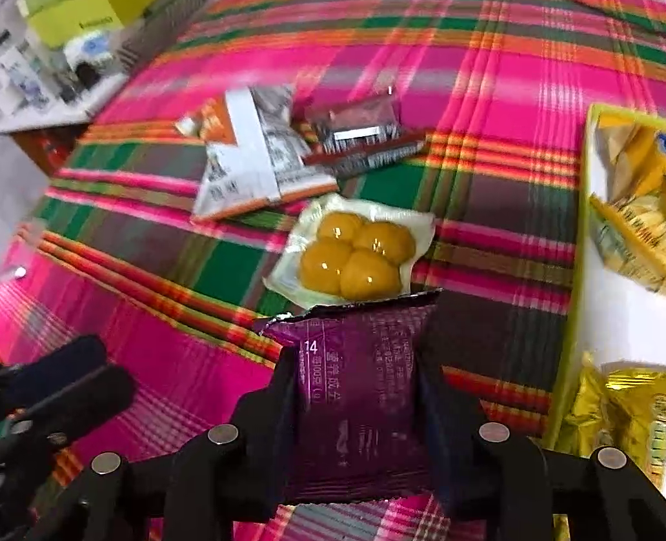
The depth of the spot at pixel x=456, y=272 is 18 centimeters.
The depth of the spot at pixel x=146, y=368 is 21 centimeters.
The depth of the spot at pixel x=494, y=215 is 19 centimeters.
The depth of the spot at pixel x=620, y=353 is 14 centimeters.
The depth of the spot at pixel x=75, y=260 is 28 centimeters.
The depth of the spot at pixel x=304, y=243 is 21 centimeters.
